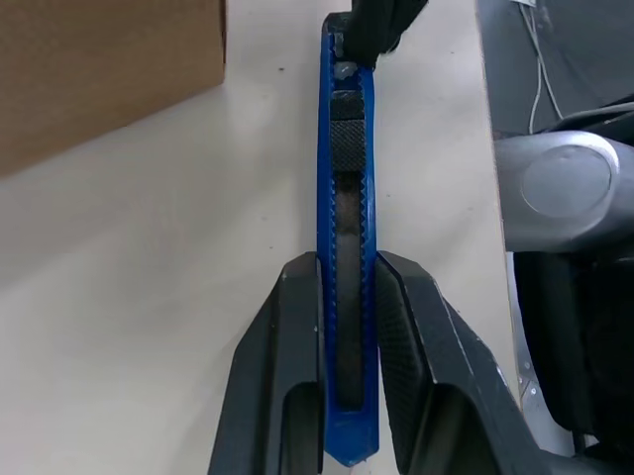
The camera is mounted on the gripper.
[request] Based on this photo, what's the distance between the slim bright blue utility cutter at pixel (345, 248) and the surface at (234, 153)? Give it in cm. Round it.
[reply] Estimated: 5 centimeters.
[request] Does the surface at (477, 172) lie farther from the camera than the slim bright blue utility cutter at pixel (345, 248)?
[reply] Yes.
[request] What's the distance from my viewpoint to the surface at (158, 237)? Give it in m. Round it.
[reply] Roughly 0.11 meters.
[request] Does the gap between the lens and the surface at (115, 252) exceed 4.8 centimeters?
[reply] Yes.
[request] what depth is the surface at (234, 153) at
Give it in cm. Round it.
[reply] 12 centimeters from the camera.
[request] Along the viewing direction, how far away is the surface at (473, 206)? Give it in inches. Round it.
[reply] It's 5 inches away.
